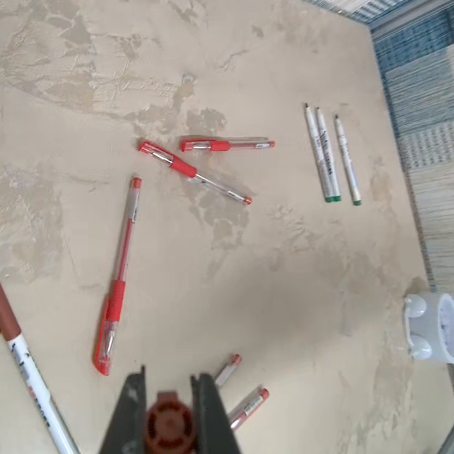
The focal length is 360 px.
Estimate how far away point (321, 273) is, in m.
0.48
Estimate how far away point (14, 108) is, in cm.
28.0
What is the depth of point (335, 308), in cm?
48.0
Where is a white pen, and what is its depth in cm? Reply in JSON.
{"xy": [341, 138], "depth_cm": 57.1}
